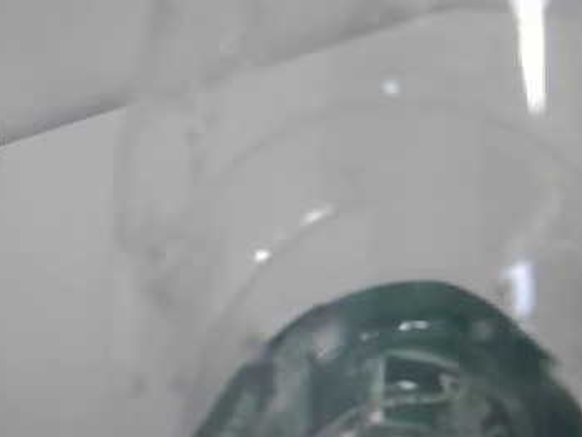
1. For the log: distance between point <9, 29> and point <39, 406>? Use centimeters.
My estimate is 15.0 centimeters.
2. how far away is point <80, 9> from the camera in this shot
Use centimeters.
I'd say 34.0 centimeters.
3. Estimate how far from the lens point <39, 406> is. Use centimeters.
About 27.1 centimeters from the camera.
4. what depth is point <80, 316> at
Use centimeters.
I'd say 29.4 centimeters.
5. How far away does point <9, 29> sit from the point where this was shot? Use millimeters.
334 millimeters.
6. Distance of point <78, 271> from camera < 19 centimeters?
No
